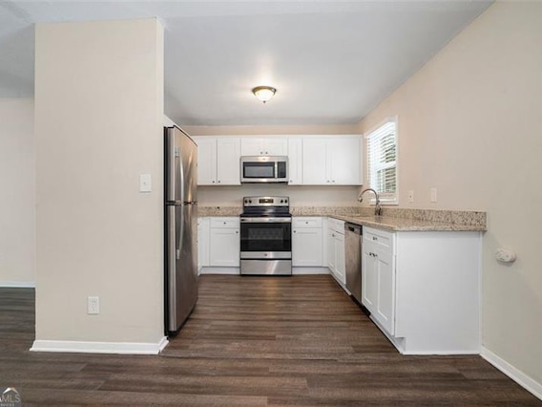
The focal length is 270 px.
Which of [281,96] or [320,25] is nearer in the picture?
[320,25]

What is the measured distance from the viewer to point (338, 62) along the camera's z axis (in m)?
2.58

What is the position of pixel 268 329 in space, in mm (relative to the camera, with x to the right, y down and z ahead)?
(-21, 1075, 2293)

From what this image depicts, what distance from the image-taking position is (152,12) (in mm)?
1884

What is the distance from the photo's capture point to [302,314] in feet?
8.51

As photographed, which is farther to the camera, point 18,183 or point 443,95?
point 18,183

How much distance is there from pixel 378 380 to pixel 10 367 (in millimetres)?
2353

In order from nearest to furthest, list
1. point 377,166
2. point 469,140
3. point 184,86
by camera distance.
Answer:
1. point 469,140
2. point 184,86
3. point 377,166

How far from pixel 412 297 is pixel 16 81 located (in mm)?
4478

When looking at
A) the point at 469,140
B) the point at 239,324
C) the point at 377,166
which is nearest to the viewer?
the point at 469,140

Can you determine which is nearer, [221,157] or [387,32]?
[387,32]

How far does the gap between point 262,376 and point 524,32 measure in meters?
2.57

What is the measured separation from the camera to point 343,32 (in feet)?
7.01

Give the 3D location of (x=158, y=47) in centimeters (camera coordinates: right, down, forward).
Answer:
(-84, -116, 198)

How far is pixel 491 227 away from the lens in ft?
5.99

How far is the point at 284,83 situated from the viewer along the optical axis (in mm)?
3028

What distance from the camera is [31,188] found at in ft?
11.2

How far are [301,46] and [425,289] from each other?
216cm

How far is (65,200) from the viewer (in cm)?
195

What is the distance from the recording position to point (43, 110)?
1966mm

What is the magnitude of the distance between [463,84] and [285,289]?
8.90 feet

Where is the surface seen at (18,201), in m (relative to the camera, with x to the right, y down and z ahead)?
(-3.24, -0.03, 3.39)

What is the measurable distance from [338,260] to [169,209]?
233cm
